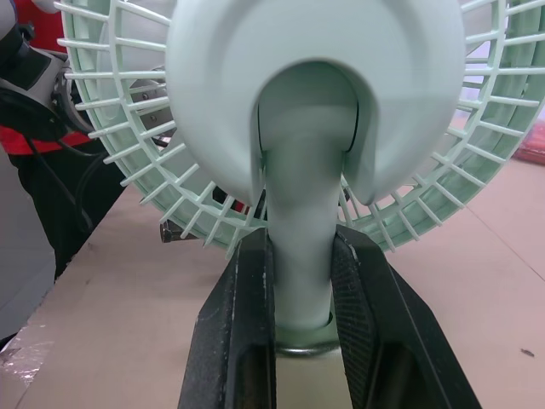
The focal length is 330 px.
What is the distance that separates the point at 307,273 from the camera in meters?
0.088

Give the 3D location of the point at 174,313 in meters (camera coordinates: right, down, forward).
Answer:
(-0.070, 0.076, 0.237)

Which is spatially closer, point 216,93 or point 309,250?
point 216,93

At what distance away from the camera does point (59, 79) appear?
0.278 metres

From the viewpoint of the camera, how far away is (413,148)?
62 mm

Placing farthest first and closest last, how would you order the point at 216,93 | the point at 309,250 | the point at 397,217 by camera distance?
the point at 397,217
the point at 309,250
the point at 216,93

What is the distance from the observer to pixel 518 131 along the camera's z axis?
0.311 feet

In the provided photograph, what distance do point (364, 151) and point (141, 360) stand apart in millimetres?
201

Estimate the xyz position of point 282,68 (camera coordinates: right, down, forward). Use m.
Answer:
(0.002, -0.023, 0.057)

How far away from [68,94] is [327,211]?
29.1 centimetres

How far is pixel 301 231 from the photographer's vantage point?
0.264 ft

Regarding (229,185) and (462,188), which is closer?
(229,185)

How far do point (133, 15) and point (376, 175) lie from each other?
0.250 feet

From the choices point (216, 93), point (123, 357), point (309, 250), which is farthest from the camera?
point (123, 357)

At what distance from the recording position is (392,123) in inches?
2.37

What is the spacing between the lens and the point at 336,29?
0.055 m

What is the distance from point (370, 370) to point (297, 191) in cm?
3.8

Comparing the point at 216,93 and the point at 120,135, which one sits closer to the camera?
the point at 216,93

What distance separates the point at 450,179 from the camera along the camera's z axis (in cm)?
10.3

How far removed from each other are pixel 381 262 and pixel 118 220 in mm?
324

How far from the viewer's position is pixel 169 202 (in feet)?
0.341

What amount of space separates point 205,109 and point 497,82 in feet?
0.278

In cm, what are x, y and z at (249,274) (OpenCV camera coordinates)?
(-0.5, 1.4, 6.8)
